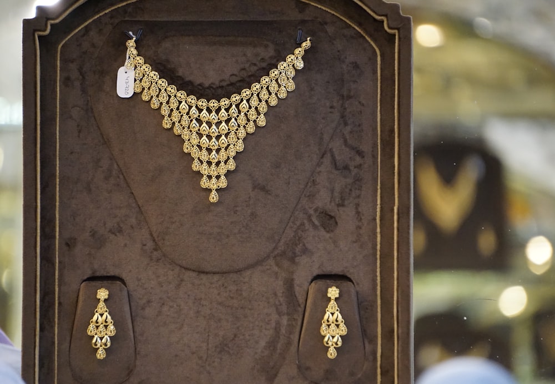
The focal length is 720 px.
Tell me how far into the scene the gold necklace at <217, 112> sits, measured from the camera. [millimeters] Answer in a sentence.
In this image, the depth of the gold necklace at <217, 112> is roughly 654 mm.
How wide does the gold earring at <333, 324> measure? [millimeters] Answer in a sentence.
A gripper closing on the gold earring at <333, 324> needs an opening of about 21 mm.
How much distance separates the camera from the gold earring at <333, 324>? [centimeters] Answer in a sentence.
The gold earring at <333, 324> sits 63 cm from the camera.
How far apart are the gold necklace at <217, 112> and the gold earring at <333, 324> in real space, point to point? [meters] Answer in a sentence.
Between the gold necklace at <217, 112> and the gold earring at <333, 324>, the distance is 0.22 m.
